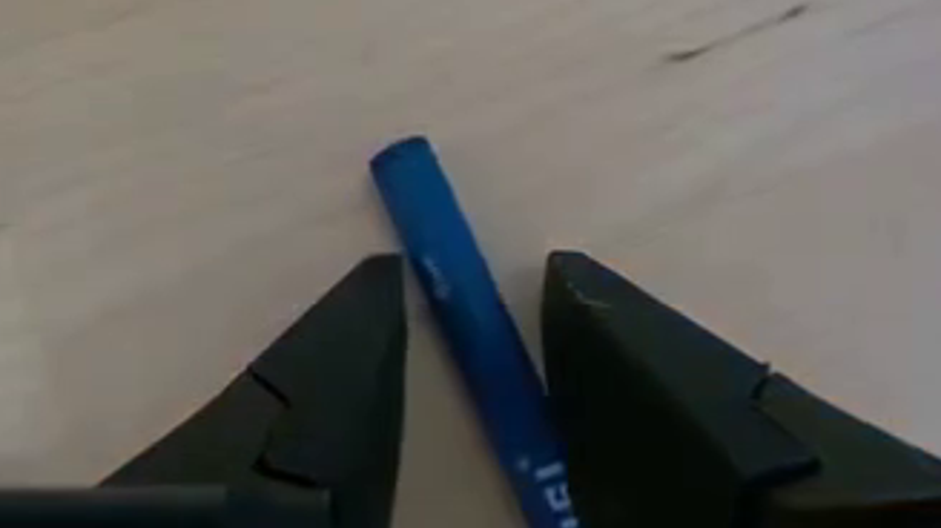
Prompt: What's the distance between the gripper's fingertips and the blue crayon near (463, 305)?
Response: 0.6 centimetres.

